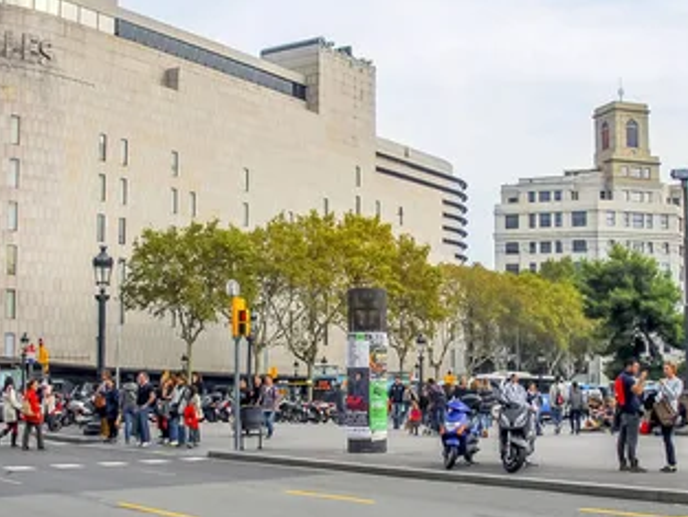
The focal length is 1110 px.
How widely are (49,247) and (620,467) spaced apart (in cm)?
6418

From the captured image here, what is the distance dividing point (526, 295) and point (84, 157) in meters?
33.2

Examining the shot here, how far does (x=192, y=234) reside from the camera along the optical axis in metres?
67.6

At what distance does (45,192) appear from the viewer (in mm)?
77533

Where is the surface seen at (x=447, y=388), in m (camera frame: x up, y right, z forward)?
(-3.54, 2.82, 30.04)

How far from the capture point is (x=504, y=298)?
79.5 m

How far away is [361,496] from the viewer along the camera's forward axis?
15.7 metres

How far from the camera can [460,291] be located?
7929 centimetres

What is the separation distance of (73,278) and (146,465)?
59.1 meters

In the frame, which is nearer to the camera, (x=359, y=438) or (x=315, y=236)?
(x=359, y=438)

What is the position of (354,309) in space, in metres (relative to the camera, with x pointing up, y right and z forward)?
(-1.14, 0.25, 24.85)

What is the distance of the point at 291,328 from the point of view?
69568mm

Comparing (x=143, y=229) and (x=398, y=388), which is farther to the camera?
(x=143, y=229)

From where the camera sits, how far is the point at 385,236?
221 feet

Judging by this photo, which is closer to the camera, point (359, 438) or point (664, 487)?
point (664, 487)

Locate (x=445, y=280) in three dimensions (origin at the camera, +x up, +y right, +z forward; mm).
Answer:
(-1549, 7084, 77459)

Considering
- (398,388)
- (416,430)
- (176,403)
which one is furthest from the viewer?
(398,388)

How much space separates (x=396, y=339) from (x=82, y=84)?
2877 centimetres

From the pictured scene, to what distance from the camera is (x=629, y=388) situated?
59.7 feet

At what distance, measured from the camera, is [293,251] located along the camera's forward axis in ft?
212

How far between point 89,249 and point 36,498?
6652cm

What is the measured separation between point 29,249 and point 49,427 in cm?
4311

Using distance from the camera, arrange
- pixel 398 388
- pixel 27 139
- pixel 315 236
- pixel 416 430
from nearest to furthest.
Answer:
pixel 416 430 → pixel 398 388 → pixel 315 236 → pixel 27 139
